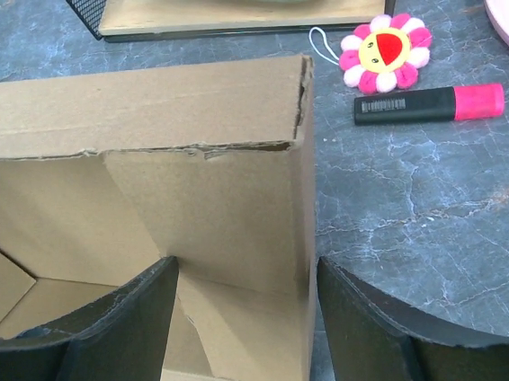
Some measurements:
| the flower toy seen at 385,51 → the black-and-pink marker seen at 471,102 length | 3.1in |
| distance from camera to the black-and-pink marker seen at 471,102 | 10.1in |
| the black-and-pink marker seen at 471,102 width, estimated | 1.0in |
